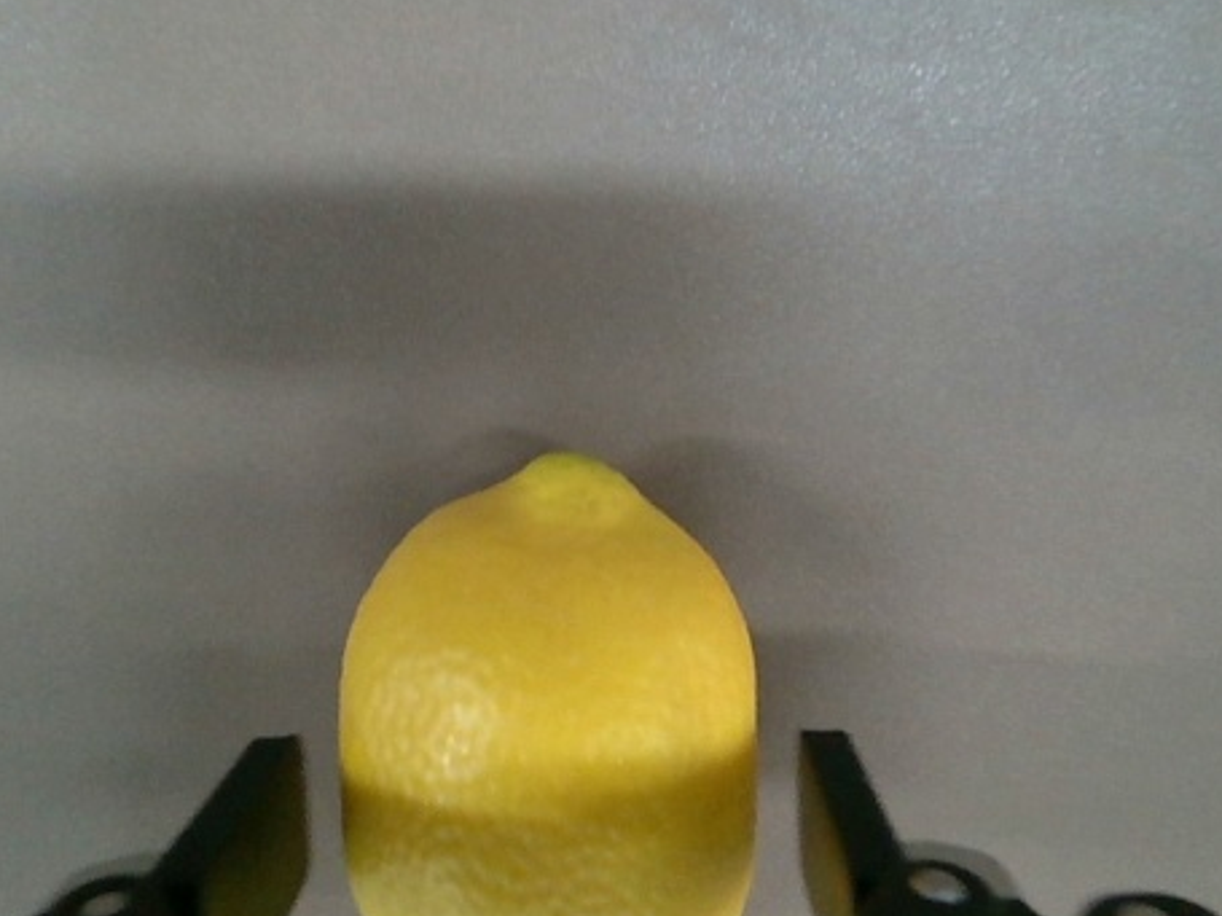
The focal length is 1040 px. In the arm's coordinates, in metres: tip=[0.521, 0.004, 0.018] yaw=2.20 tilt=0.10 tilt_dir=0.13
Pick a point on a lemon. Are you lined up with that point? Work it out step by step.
Lemon: at (549, 753)
Where the gripper would land: (550, 769)
Offset right in the image ≈ 0.003 m
Offset up in the image ≈ 0.023 m
Image right, in the arm's axes = (cos(yaw), sin(yaw)) = (cos(2.20), sin(2.20)) = (-0.589, 0.808)
Image up, in the arm's axes = (-sin(yaw), cos(yaw)) = (-0.808, -0.589)
Move = offset right × image right + offset up × image up = 0.003 × (-0.589, 0.808) + 0.023 × (-0.808, -0.589) = (-0.020, -0.011) m
Target = tip + move = (0.521, 0.004) + (-0.020, -0.011) = (0.501, -0.007) m
Length of the move = √((-0.020)² + (-0.011)²) = 0.023 m
Lined up (within 0.02 m)? 0.023 ≥ 0.02, so no
